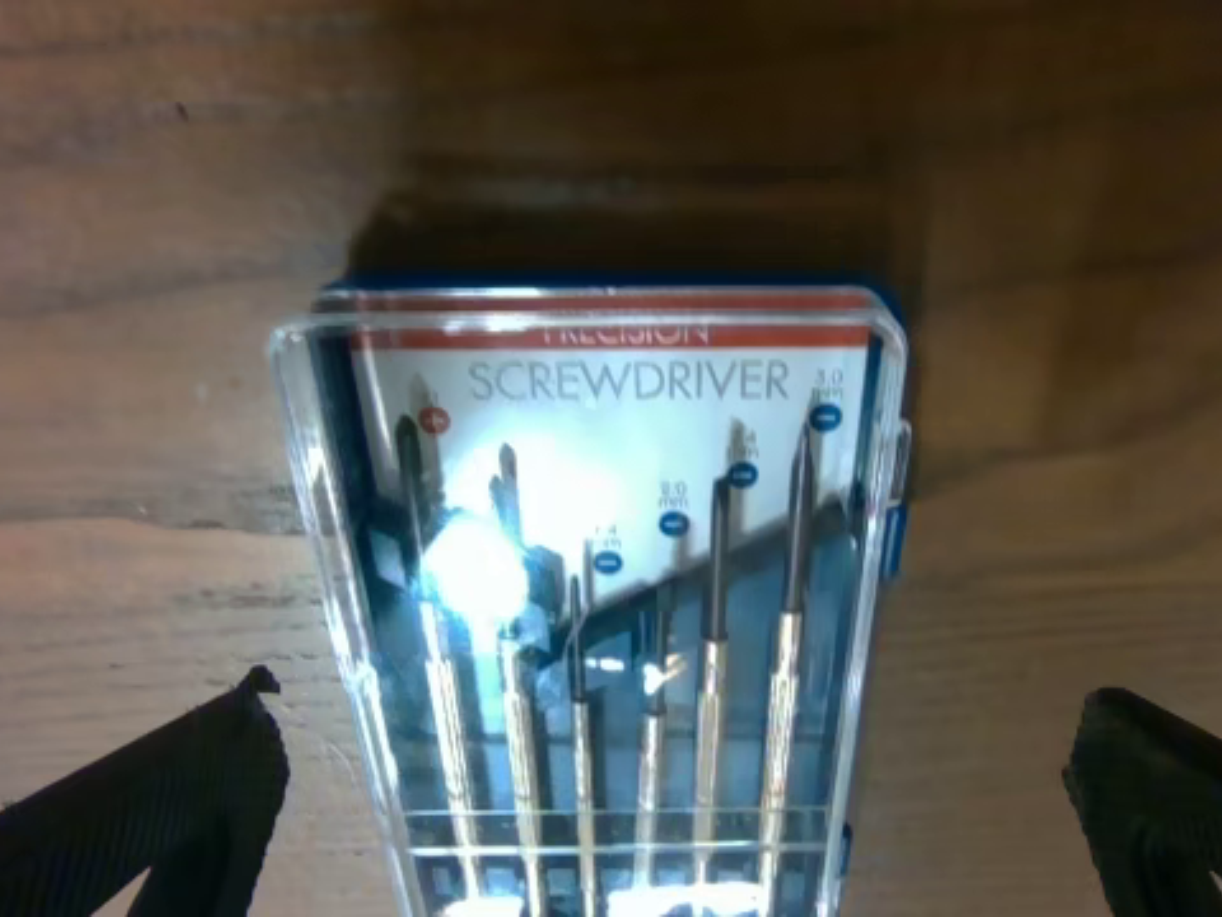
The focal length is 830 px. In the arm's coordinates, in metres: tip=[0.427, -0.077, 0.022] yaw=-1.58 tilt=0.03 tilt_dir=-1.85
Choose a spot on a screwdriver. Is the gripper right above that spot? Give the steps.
Screwdriver: pixel (787, 640)
Going straight down, the gripper lands at: (664, 615)
Gap right in the image: about 0.018 m
Gap up in the image: about -0.003 m
Image right, in the arm's axes = (cos(yaw), sin(yaw)) = (cos(-1.58), sin(-1.58)) = (-0.009, -1.000)
Image up, in the arm's axes = (-sin(yaw), cos(yaw)) = (1.000, -0.009)
Move = gap right * image right + gap up * image up = 0.018 * (-0.009, -1.000) + (-0.003) * (1.000, -0.009) = (-0.003, -0.018) m
Goal = tip + move = (0.427, -0.077) + (-0.003, -0.018) = (0.424, -0.095) m
Length of the move = sqrt((-0.003)^2 + (-0.018)^2) = 0.018 m
Lined up (within 0.02 m)? 0.018 < 0.02, so yes
